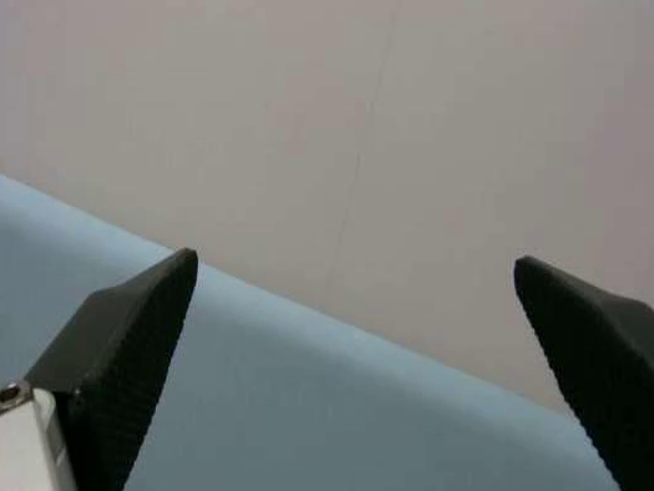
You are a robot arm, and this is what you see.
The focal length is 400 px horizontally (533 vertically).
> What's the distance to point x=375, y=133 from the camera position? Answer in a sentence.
In this image, the depth of point x=375, y=133 is roughly 0.422 m.
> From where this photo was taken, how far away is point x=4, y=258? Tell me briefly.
The camera sees point x=4, y=258 at a depth of 0.314 m.
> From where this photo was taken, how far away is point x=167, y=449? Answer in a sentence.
In this image, the depth of point x=167, y=449 is roughly 0.310 m.
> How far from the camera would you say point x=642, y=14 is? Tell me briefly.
The depth of point x=642, y=14 is 0.433 m.
